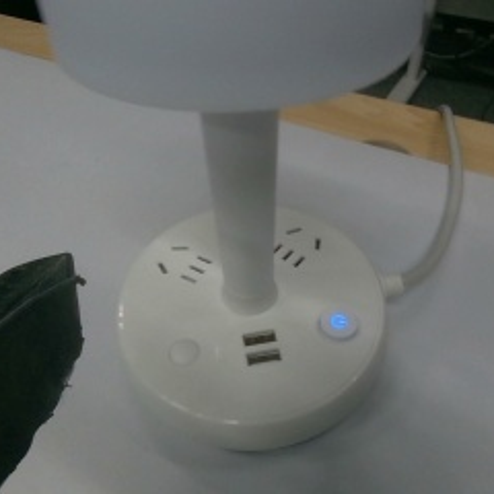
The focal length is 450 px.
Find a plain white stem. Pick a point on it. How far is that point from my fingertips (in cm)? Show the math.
Where the fingertips would meet: pixel (283, 281), depth ≈ 11.2 cm
Plain white stem: pixel (237, 132), depth ≈ 12.5 cm
Ahead = object depth − fingertip depth = 12.5 − 11.2 = 1.3 cm
Right of the fingertips ≈ -1.2 cm
Down from the fingertips ≈ -4.0 cm
Total distance = √(ahead² + right² + down²) = √(1.3² + (-1.2)² + (-4.0)²) = 4.4 cm
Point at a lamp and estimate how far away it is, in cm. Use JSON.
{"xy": [254, 301], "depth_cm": 18.1}
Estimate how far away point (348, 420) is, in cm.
18.6
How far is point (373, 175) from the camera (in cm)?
29.0
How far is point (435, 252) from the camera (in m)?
0.24
